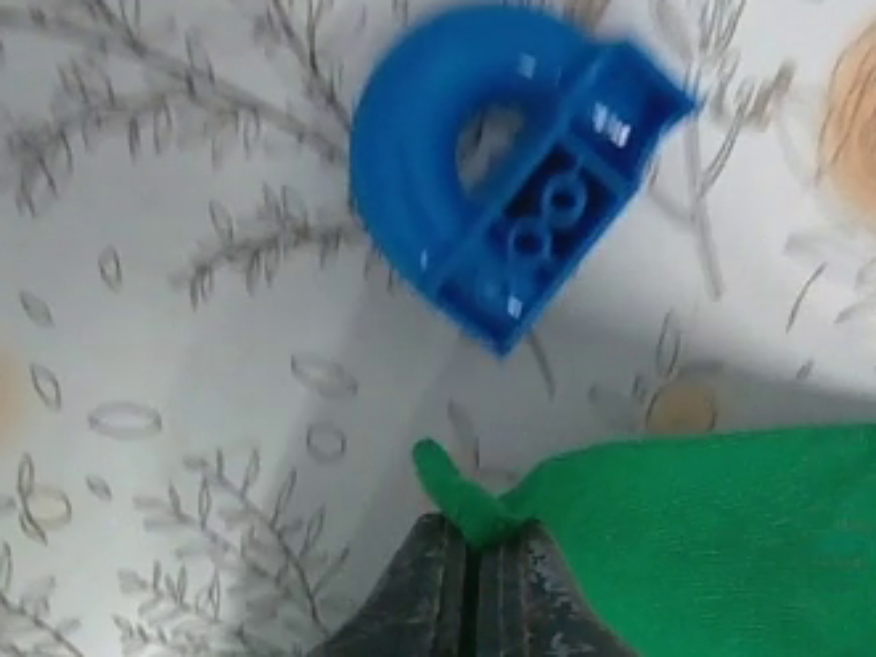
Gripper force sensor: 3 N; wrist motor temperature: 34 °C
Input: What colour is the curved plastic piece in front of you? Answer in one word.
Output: Blue
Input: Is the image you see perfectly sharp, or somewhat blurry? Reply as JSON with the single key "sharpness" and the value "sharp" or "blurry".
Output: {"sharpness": "blurry"}
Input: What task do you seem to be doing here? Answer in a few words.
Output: Moving or lifting a cloth
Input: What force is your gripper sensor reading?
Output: My gripper force sensor is reading 3 N.
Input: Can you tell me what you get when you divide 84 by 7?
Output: 84 divided by 7 is 12.
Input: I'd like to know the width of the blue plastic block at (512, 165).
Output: Around 4.1 centimeters across.
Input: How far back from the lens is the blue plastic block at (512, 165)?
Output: 16.7 centimeters or so.
